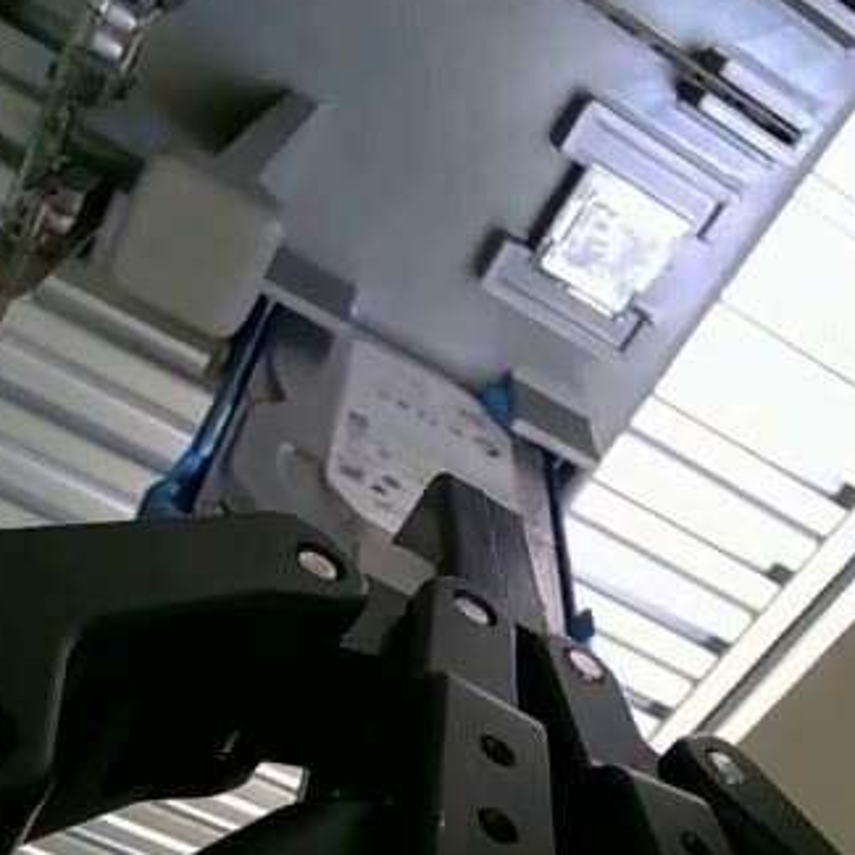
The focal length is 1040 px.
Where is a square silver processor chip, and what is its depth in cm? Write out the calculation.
Pixel: (614, 238)
Edge pixels: (576, 294), (643, 193)
Size in the image = √((643 − 576)² + (294 − 193)²) = 121 px
Actual size ≈ 3.6 cm
Depth = focal length × actual size ÷ size in the image = 1040 × 3.6 ÷ 121 = 30.9 cm
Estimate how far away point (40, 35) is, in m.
0.312
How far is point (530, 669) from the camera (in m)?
0.126
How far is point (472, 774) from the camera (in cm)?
8.6
